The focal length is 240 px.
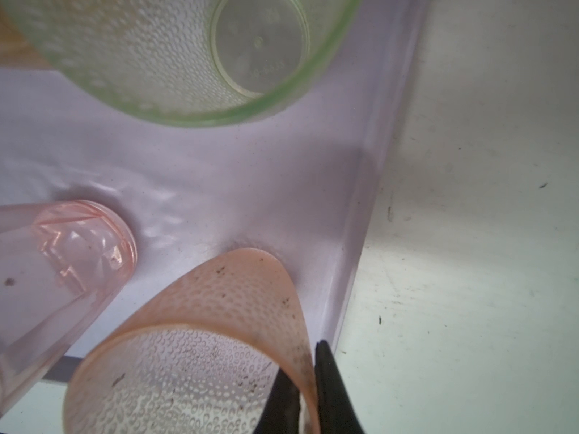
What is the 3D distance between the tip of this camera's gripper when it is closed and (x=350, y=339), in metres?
0.075

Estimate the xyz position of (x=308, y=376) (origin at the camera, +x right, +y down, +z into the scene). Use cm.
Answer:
(0.6, 4.4, 7.2)

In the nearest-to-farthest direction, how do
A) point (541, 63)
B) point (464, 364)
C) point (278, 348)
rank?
1. point (278, 348)
2. point (541, 63)
3. point (464, 364)

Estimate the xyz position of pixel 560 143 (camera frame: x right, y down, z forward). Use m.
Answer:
(0.140, -0.036, 0.115)

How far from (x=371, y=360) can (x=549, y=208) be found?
0.443 feet

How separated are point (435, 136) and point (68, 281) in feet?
0.588

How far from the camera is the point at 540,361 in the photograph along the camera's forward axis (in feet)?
0.497

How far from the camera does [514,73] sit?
0.108 meters

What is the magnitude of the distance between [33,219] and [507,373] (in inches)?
11.01

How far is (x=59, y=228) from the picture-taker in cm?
11.4

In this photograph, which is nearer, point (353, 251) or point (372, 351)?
point (353, 251)

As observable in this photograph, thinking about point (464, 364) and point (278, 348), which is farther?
point (464, 364)

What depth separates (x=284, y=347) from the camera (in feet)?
0.230

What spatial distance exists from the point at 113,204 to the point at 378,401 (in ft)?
0.685

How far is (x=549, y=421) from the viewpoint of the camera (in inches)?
6.52

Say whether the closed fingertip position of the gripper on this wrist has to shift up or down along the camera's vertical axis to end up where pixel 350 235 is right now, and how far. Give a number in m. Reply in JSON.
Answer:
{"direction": "up", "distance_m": 0.040}

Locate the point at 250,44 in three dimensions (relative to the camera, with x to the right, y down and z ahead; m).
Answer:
(-0.017, -0.075, 0.114)

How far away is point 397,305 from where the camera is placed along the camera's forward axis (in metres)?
0.148

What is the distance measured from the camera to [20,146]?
0.440ft

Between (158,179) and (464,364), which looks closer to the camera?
(158,179)

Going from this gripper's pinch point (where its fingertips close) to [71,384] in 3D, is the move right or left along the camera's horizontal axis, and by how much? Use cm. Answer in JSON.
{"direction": "left", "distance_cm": 6.7}

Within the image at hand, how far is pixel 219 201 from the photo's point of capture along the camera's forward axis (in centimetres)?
13.4

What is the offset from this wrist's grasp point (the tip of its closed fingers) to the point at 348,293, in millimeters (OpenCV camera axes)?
(25, -10, 40)

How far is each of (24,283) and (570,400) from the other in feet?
1.040

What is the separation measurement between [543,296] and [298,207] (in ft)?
0.525

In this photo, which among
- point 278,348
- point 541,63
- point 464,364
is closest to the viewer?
point 278,348

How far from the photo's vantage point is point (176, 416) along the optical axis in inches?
3.94
